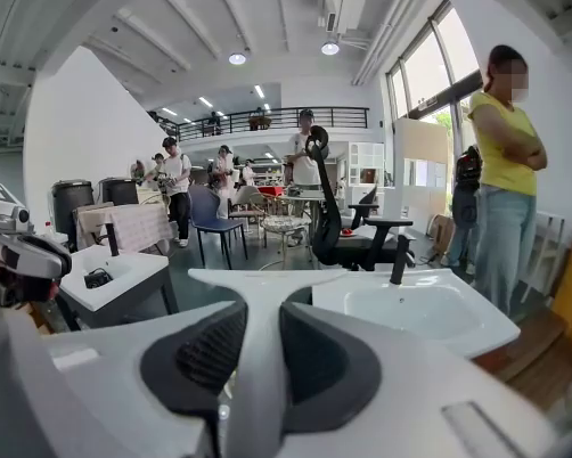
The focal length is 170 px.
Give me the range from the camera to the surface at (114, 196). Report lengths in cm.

191.3

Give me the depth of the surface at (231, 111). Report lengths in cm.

546.2

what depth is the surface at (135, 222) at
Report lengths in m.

1.143

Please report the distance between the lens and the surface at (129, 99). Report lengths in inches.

83.6

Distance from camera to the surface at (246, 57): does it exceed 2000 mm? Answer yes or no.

Yes.

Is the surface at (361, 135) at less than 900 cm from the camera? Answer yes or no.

Yes.

